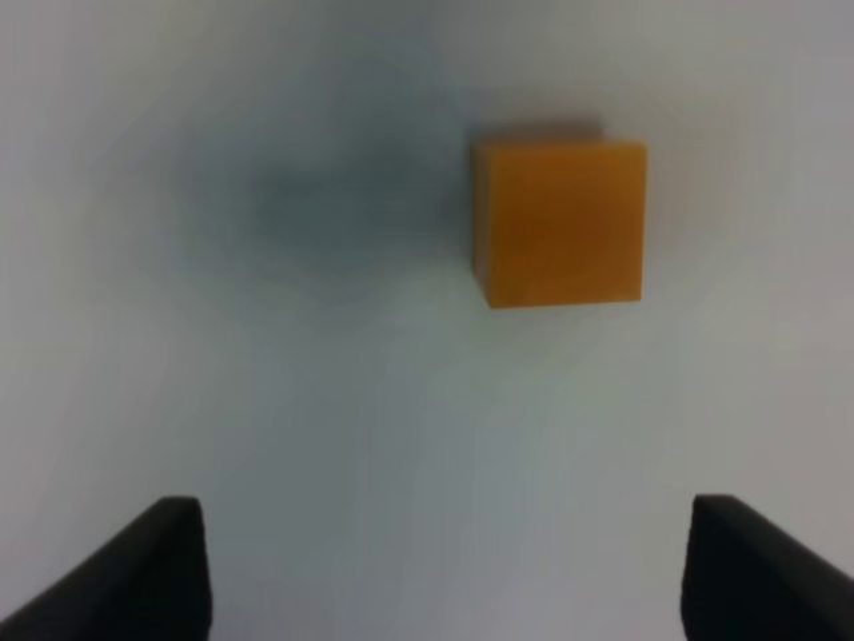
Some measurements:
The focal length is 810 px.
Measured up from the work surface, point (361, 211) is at 0.0 centimeters.
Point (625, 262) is 4.7 centimeters above the work surface.
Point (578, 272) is 4.7 centimeters above the work surface.
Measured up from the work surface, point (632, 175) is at 4.6 centimeters.
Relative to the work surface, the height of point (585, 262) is 4.7 centimeters.
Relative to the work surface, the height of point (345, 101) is 0.0 centimeters.
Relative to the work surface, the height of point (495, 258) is 4.6 centimeters.
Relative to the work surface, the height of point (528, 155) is 4.5 centimeters.
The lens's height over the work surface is 26.0 centimeters.
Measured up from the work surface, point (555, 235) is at 4.6 centimeters.
